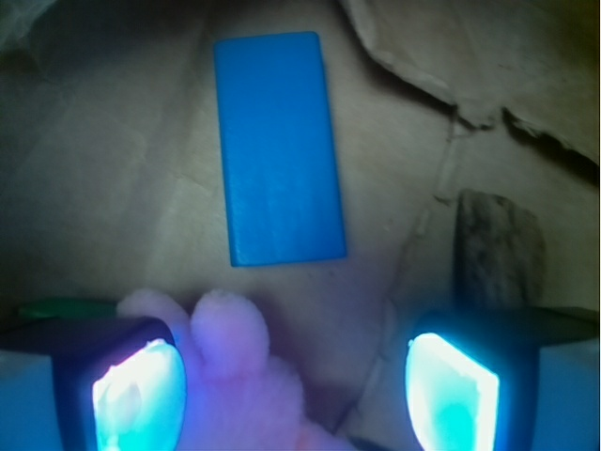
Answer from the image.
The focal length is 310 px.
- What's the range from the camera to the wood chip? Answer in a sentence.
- The wood chip is at a depth of 77 mm.
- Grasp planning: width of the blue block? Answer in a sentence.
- The span of the blue block from edge to edge is 29 mm.
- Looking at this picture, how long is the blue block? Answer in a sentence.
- Tip to tip, the blue block measures about 61 mm.
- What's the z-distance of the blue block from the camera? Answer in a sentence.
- Relative to the camera, the blue block sits at a depth of 79 mm.
